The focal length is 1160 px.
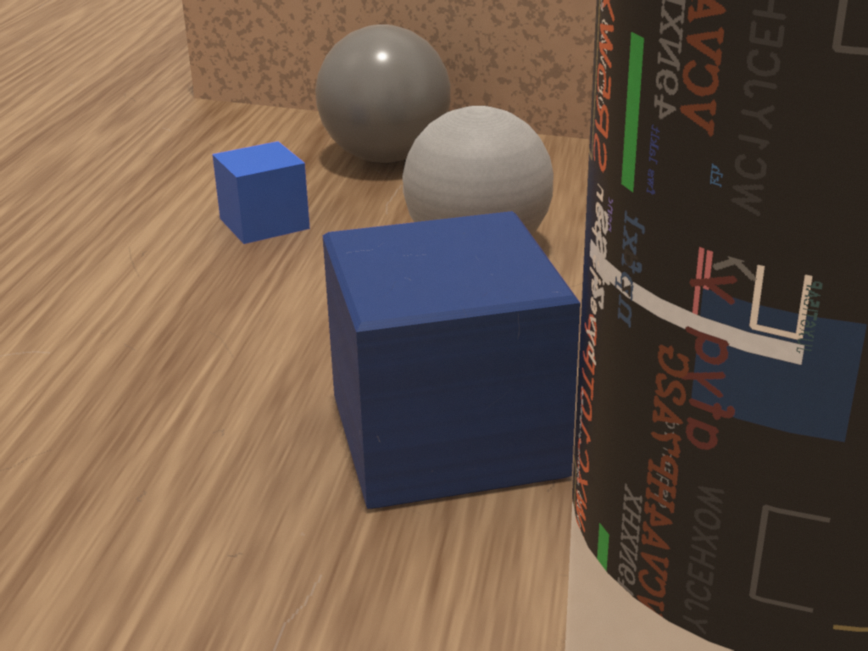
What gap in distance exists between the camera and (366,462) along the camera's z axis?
0.213 metres

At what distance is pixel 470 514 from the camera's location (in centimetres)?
21.8

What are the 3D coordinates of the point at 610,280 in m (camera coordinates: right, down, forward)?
(0.019, -0.005, 0.128)

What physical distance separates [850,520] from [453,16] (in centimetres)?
29.6

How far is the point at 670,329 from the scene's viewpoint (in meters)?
0.120

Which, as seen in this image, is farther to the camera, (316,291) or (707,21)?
(316,291)

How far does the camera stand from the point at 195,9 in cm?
41.7

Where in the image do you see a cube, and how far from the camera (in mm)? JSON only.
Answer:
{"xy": [261, 191], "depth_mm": 318}

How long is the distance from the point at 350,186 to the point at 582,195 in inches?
2.80

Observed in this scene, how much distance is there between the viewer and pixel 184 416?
248 mm

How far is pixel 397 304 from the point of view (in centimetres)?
20.5

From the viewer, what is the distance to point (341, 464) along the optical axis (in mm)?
232

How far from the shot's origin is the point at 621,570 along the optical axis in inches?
5.54

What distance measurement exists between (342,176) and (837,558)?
0.864 ft

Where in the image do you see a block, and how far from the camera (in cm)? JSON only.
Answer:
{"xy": [451, 357], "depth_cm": 20.6}

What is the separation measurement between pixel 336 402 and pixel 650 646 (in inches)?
4.69

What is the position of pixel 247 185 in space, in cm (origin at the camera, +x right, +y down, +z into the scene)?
(-5.1, -3.8, 31.5)

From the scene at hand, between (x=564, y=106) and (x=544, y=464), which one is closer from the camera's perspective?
(x=544, y=464)

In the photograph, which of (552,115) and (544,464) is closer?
(544,464)
